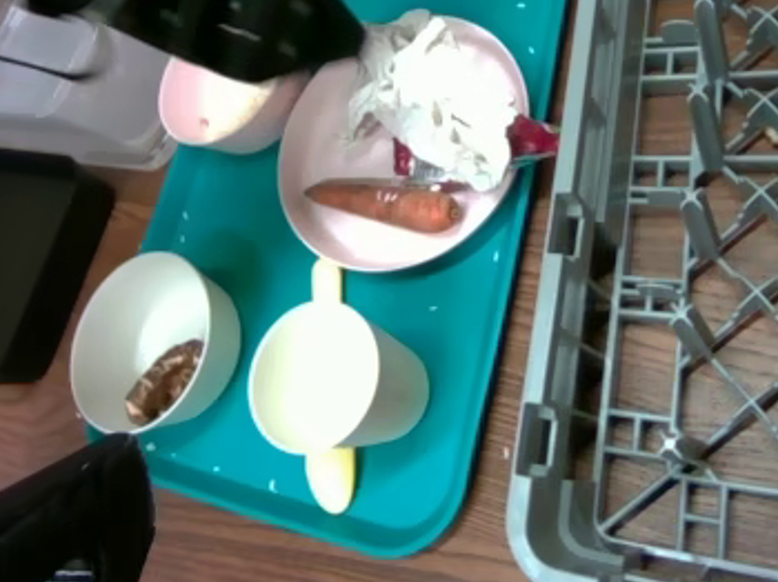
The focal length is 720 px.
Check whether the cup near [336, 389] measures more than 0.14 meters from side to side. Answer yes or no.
no

